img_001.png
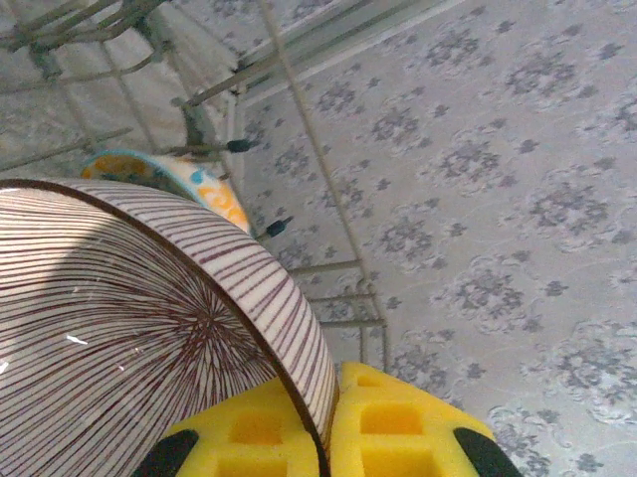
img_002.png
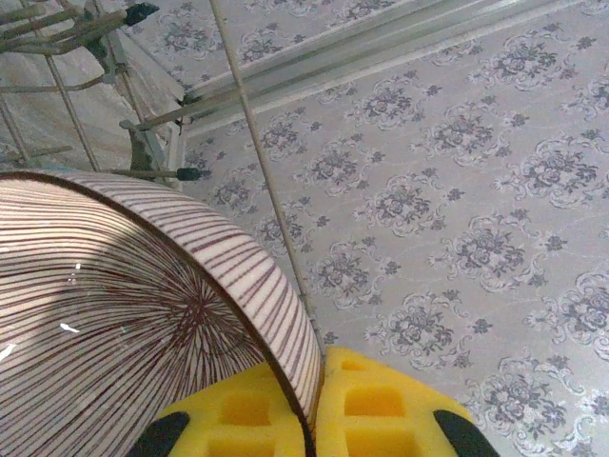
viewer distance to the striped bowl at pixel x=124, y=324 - 5.0in
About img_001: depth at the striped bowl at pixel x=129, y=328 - 5.0in
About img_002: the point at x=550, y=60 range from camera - 13.1in
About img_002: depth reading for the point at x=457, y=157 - 13.5in
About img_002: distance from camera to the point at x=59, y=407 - 4.7in
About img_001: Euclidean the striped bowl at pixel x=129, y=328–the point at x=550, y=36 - 14.6in
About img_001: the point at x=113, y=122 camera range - 12.1in
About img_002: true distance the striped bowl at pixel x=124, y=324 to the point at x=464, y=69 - 14.8in
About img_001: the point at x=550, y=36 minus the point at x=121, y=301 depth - 7.6in
